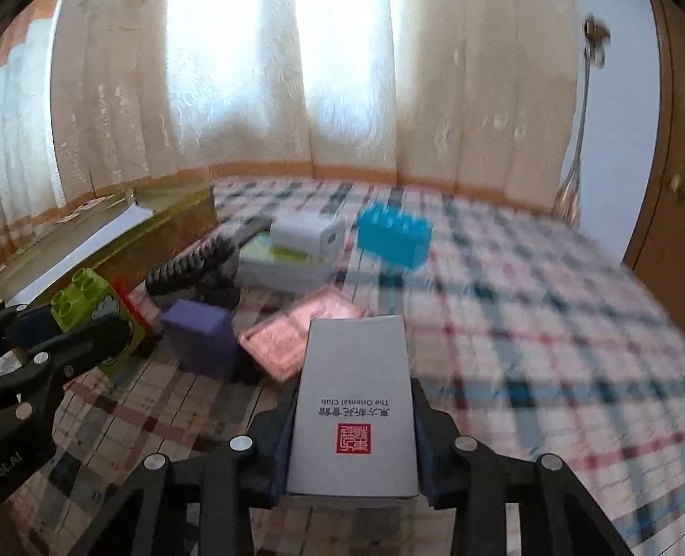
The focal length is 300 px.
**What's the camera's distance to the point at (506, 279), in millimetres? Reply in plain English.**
The range from the camera to the point at (506, 279) is 277 mm.

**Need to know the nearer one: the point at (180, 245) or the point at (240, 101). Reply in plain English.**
The nearer to the camera, of the point at (180, 245) and the point at (240, 101), is the point at (180, 245).

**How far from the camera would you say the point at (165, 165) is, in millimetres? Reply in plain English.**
The camera depth at the point at (165, 165) is 487 mm.

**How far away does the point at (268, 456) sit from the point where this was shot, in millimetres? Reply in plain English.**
The point at (268, 456) has a depth from the camera of 69 mm.

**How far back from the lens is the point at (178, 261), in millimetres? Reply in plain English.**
The estimated depth of the point at (178, 261) from the camera is 182 mm.

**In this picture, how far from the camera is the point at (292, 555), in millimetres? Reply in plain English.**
The range from the camera to the point at (292, 555) is 79 mm.

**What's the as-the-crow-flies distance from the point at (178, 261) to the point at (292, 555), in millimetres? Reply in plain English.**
Measured in 3D, the distance from the point at (178, 261) to the point at (292, 555) is 185 mm.

